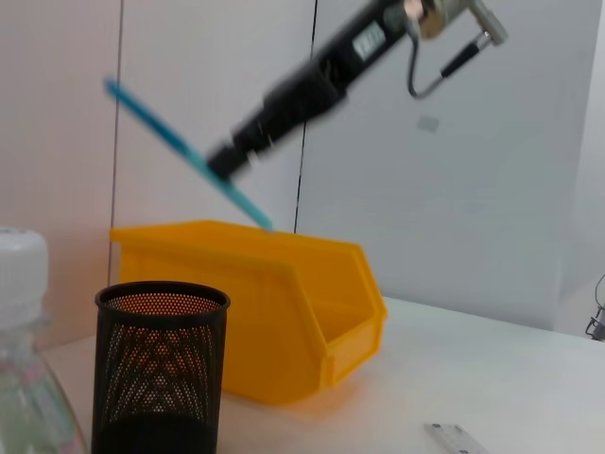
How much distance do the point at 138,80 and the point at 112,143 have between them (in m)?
0.07

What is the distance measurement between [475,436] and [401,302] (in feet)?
1.34

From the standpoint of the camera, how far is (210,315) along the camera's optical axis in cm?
34.0

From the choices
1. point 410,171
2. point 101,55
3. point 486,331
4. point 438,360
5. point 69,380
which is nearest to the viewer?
point 69,380

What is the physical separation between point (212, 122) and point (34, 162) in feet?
0.82

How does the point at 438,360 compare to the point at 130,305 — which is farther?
the point at 438,360

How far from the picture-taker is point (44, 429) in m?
0.13

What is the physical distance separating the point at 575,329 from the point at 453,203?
1708 millimetres

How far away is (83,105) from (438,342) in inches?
18.03

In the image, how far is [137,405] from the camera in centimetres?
33.8

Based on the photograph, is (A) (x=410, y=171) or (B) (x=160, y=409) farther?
(A) (x=410, y=171)

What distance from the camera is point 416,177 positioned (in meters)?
0.85

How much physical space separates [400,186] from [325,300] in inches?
14.12

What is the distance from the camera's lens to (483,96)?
80.1cm

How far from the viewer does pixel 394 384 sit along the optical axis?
53.5 cm

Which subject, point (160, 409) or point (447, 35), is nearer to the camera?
point (160, 409)

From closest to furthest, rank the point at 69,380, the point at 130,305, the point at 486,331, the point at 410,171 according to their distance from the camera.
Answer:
the point at 130,305 → the point at 69,380 → the point at 486,331 → the point at 410,171

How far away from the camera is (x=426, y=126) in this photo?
2.748ft

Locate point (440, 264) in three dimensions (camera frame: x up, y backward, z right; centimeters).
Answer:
(-5.1, -84.6, 21.0)

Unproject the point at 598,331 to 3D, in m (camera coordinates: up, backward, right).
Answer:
(-0.327, -1.867, 0.970)

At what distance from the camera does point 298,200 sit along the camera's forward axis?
935 mm

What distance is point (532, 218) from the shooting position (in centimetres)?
78.7

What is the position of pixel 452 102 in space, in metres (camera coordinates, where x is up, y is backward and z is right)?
(0.180, -0.819, 0.220)
